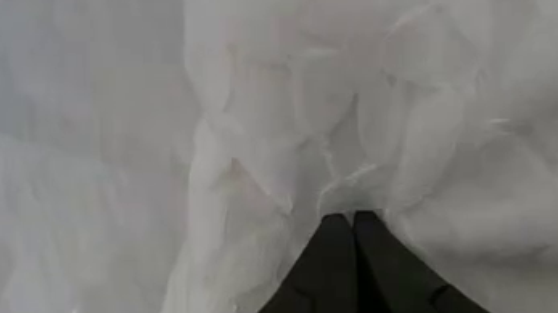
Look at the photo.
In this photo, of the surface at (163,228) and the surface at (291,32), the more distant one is the surface at (163,228).
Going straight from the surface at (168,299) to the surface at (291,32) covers 7.4 cm.
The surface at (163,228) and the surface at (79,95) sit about 5.0 cm from each other.
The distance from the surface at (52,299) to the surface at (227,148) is 7.5 cm.
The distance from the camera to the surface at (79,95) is 15.7 cm.
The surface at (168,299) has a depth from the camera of 13.5 cm.
